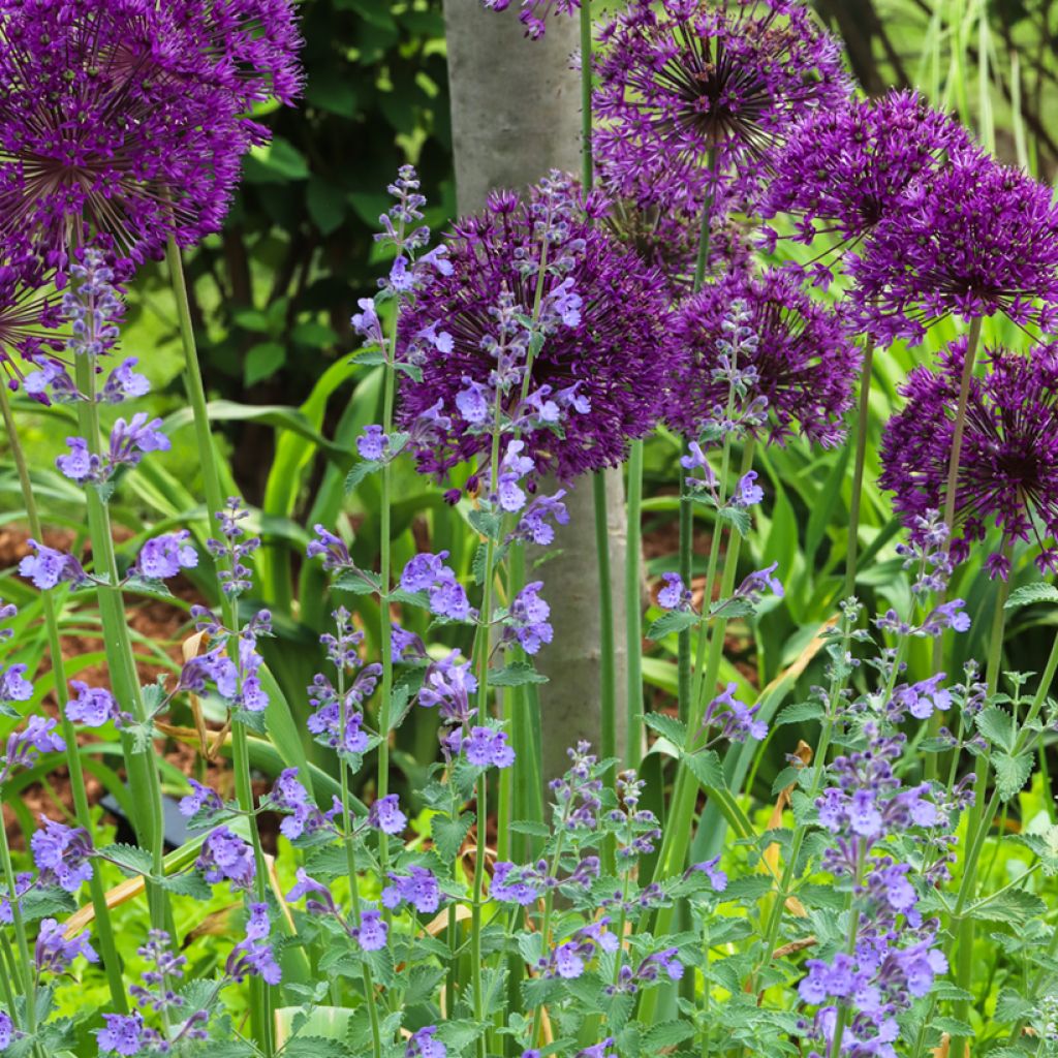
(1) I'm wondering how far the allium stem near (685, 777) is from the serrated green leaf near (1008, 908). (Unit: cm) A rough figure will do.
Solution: 13 centimetres
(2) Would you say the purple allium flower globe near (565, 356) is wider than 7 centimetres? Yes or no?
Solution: Yes
